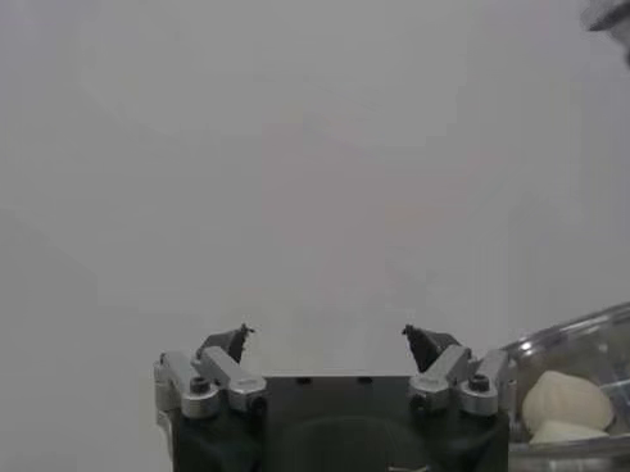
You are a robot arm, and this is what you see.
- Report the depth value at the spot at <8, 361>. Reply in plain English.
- Roughly 23.4 in.
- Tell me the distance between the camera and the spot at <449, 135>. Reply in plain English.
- Approximately 26.7 in.
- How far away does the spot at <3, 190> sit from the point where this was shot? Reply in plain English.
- I'd estimate 24.1 in.
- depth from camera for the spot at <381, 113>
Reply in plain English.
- Approximately 26.6 in.
